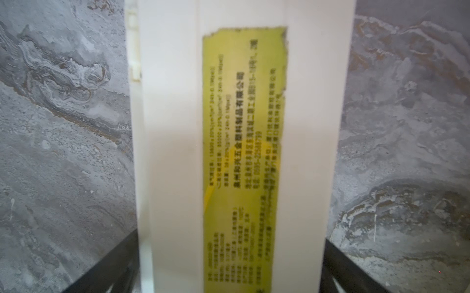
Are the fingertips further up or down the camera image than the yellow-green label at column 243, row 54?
The fingertips are further down in the camera image.
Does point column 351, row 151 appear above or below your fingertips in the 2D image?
Point column 351, row 151 appears above the fingertips in the 2D image.
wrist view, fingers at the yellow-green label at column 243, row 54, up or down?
Up, in the camera frame.
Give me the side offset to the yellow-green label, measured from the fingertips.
Should be 0.5cm right.
